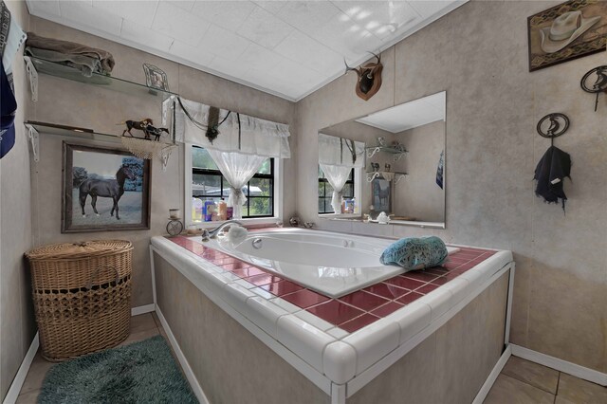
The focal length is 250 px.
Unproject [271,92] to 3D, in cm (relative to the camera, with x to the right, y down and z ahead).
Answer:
(-38, -130, 292)

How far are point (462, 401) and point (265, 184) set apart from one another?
8.30 ft

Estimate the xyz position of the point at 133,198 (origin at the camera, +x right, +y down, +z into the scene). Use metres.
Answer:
(-1.44, -0.03, 2.09)

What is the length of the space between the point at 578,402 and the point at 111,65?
3.37 m

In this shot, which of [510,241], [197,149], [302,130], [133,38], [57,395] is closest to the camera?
[57,395]

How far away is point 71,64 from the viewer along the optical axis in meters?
1.62

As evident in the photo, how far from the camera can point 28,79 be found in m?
1.60

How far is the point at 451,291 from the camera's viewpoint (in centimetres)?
88

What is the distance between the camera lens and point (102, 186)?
1.97 metres

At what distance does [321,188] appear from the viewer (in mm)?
2861

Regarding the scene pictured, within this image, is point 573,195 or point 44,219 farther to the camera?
point 44,219

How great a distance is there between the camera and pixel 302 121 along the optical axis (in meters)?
3.09

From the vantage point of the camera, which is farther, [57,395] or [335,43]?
[335,43]

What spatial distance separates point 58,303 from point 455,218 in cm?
265

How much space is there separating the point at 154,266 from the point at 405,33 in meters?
2.83

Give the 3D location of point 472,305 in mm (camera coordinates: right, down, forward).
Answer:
(730, 448, 1064)

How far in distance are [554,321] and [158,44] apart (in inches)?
133

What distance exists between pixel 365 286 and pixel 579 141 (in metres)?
1.43

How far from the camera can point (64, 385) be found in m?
1.31

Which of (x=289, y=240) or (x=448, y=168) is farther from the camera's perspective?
(x=289, y=240)

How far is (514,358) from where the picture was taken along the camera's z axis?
1505 mm

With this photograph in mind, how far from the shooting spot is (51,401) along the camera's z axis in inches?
47.6

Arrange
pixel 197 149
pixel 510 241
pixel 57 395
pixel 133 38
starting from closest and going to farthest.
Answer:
pixel 57 395, pixel 510 241, pixel 133 38, pixel 197 149
